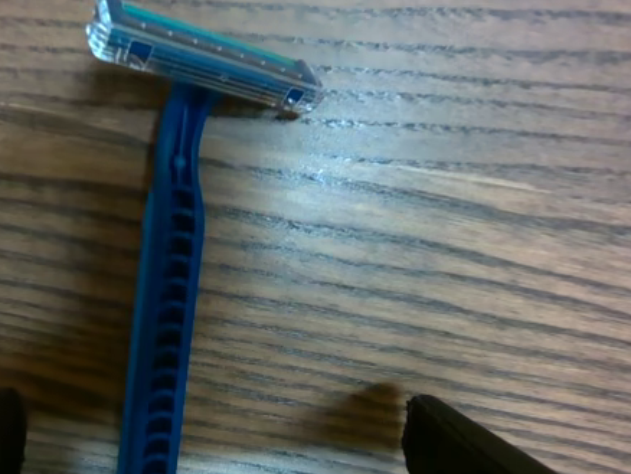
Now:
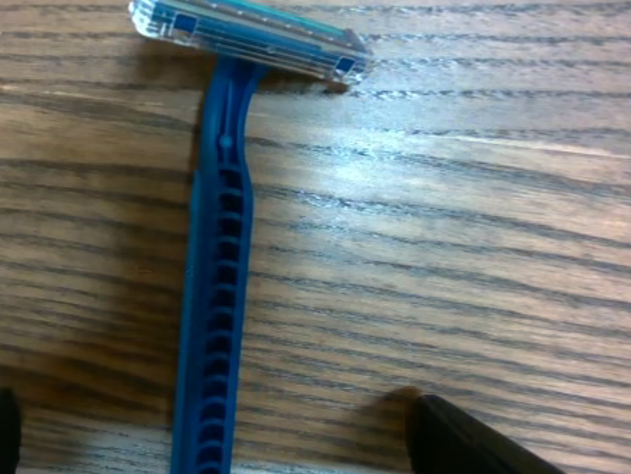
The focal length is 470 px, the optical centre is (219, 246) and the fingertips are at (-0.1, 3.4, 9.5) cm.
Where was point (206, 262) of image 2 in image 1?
[157, 280]
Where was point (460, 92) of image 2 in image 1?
[403, 125]
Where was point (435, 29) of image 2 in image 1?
[382, 64]
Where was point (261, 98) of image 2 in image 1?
[215, 121]
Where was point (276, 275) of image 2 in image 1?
[226, 292]
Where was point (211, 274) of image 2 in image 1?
[161, 291]
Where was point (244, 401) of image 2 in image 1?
[191, 415]
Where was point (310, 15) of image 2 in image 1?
[264, 44]
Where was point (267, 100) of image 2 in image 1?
[221, 123]
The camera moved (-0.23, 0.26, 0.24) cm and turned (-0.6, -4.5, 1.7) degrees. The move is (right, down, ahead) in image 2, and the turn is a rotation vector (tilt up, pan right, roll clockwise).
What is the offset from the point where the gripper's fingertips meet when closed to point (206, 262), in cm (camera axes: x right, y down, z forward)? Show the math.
Match in image 1: (157, 280)
Lens distortion: small
Without the rotation = (157, 280) rotated by (0.6, 4.5, -1.7) degrees = (195, 276)
Parallax in y = 276 − 262 = 14 px
Pixels from centre = 276 − 246 = 30 px
Depth = (focal length × move down − pixels from centre × move ahead) / parallax = (470 × 0.26 − 30 × 0.24) / 14 = (122.2 − 7.2) / 14 = 115 / 14 = 8.2 cm
Right of the camera = (x − centre x) × depth / focal length = (206 − 219) × 8.2 / 470 = -0.2 cm
Down from the camera = (y − centre y) × depth / focal length = (262 − 246) × 8.2 / 470 = 0.3 cm
Offset = (right, down, depth) − fingertips = (-0.2, 0.3, 8.2) − (-0.1, 3.4, 9.5) = (-0.1, -3.1, -1.3) cm
Between the fingers? no
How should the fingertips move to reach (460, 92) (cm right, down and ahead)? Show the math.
Match in image 1: (403, 125)
Lens distortion: small
Without the rotation = (403, 125) rotated by (0.6, 4.5, -1.7) degrees = (444, 109)
Parallax in y = 109 − 92 = 17 px
Pixels from centre = 109 − 246 = -137 px
Depth = (focal length × move down − pixels from centre × move ahead) / parallax = (470 × 0.26 − (-137) × 0.24) / 17 = (122.2 − (-32.88)) / 17 = 155.08 / 17 = 9.1 cm
Right of the camera = (x − centre x) × depth / focal length = (460 − 219) × 9.1 / 470 = 4.7 cm
Down from the camera = (y − centre y) × depth / focal length = (92 − 246) × 9.1 / 470 = -3.0 cm
Offset = (right, down, depth) − fingertips = (4.7, -3.0, 9.1) − (-0.1, 3.4, 9.5) = (4.8, -6.4, -0.4) cm
Between the fingers? no
